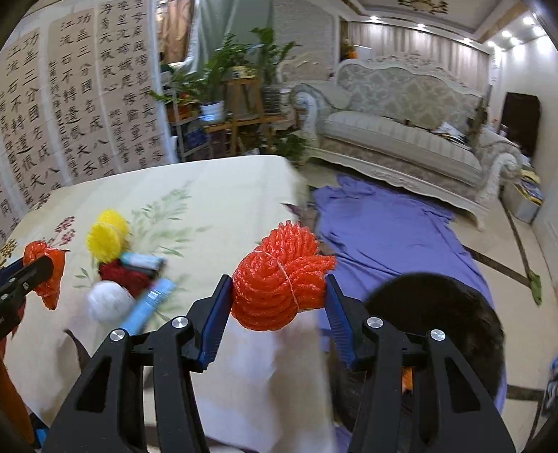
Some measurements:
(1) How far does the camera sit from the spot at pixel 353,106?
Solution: Depth: 1788 millimeters.
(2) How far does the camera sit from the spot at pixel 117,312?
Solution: Depth: 149 millimeters.
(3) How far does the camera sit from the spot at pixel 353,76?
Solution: Depth: 1693 millimeters.
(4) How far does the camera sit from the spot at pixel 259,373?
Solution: Depth: 138 millimeters.
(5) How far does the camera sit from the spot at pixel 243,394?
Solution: Depth: 123 millimeters.
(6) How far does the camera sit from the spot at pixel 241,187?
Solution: Depth: 338 millimeters.
